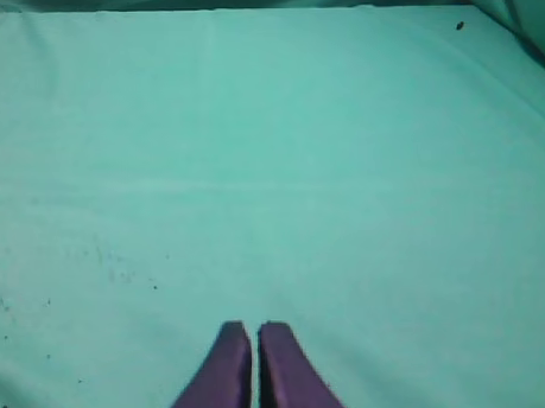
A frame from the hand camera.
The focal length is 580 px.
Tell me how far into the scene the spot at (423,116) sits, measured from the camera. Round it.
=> 47 cm or so.
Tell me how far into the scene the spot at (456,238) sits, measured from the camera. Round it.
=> 35 cm or so.
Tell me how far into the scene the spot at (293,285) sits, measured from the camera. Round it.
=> 32 cm or so.
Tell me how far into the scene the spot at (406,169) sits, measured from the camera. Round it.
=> 41 cm or so.
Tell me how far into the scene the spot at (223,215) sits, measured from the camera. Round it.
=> 37 cm or so.
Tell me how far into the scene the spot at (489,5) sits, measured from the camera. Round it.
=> 65 cm or so.
